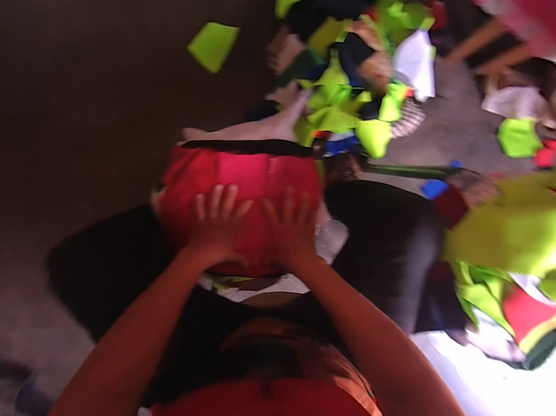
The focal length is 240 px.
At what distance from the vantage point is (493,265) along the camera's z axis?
314 mm

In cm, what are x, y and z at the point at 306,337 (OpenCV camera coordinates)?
(4.3, 19.3, 35.1)

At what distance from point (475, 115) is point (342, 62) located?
56.7cm

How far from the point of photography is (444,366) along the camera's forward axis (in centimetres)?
91.2

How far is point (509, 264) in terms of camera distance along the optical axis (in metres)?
0.308

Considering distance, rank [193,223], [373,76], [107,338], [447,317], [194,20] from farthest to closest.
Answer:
[194,20], [373,76], [193,223], [447,317], [107,338]

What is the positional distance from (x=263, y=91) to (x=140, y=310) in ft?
2.350

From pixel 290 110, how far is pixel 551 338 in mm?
588

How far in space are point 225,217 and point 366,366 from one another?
326mm

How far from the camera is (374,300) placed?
38.2 centimetres

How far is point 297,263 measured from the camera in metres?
0.415

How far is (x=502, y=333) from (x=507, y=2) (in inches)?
25.53

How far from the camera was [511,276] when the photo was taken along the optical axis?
30.5 cm

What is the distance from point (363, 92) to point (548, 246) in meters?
0.487

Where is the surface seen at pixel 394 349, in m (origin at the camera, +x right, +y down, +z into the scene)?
(0.142, 0.173, 0.288)

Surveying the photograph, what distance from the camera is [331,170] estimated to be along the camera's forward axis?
75.8cm

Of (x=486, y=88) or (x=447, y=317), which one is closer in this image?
(x=447, y=317)

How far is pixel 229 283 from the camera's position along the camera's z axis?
0.491m

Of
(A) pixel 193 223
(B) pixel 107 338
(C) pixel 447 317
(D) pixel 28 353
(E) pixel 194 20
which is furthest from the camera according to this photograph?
(D) pixel 28 353

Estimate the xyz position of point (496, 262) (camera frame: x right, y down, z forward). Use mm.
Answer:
(290, 73, 313)

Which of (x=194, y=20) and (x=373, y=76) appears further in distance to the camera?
(x=194, y=20)

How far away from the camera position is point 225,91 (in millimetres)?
761

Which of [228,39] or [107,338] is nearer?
[107,338]
